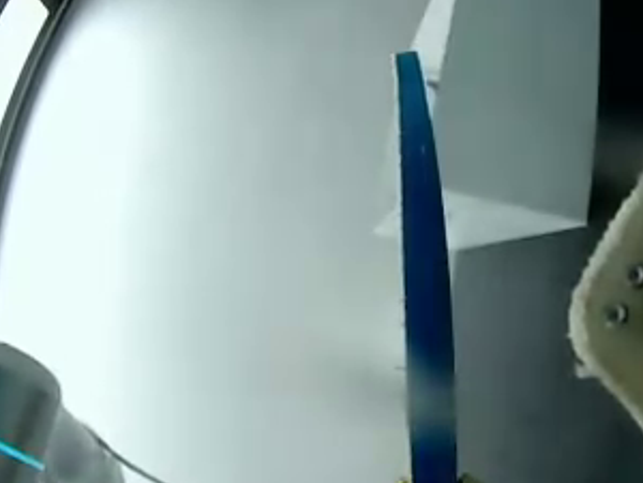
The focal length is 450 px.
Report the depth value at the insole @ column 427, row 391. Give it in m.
The camera is 0.075 m from the insole @ column 427, row 391.
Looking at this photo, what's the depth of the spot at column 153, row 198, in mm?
Somewhere near 1636 mm.
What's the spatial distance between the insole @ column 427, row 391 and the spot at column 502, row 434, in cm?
It's about 40.9 cm.
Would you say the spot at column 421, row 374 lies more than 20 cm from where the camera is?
No.
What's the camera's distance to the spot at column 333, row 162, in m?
It's about 1.638 m away.
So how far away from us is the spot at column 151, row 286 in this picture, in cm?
Approximately 159.2 cm.
